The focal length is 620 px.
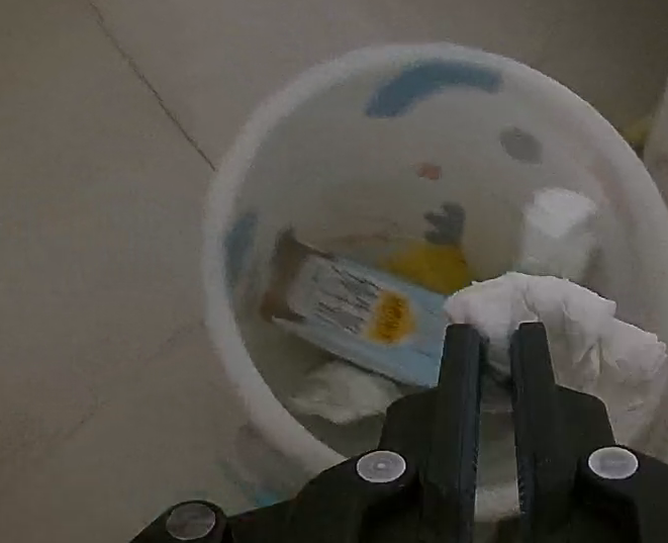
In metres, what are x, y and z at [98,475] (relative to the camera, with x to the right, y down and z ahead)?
(-0.195, 0.163, 0.456)

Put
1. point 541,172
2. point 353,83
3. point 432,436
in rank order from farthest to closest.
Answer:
point 541,172 → point 353,83 → point 432,436

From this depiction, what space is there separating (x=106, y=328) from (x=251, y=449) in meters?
0.21

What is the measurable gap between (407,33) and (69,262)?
0.41 meters

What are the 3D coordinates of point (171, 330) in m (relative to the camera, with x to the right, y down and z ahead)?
(-0.135, 0.050, 0.500)

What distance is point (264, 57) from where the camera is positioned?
59.8 cm

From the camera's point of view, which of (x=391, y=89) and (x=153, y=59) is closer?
(x=391, y=89)

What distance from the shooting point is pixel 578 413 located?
0.09 meters

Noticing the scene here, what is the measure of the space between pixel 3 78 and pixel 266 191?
0.50m

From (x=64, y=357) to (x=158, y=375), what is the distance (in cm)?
8.6

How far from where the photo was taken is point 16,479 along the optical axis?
0.45 meters

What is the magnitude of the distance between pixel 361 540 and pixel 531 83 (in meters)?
0.22

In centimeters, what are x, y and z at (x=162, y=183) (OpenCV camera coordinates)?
(-15.7, -7.4, 54.5)

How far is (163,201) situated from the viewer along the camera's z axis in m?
0.54

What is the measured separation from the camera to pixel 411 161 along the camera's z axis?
0.30 meters

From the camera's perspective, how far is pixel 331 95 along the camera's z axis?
0.23m

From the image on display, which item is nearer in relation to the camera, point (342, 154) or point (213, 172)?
point (342, 154)

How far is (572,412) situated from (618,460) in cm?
1.9

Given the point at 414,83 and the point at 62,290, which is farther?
the point at 62,290

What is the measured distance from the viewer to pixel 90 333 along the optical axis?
0.50 metres

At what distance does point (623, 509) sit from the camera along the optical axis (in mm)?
65

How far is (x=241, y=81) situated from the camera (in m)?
0.58

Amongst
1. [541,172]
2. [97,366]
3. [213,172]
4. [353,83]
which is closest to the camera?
[353,83]
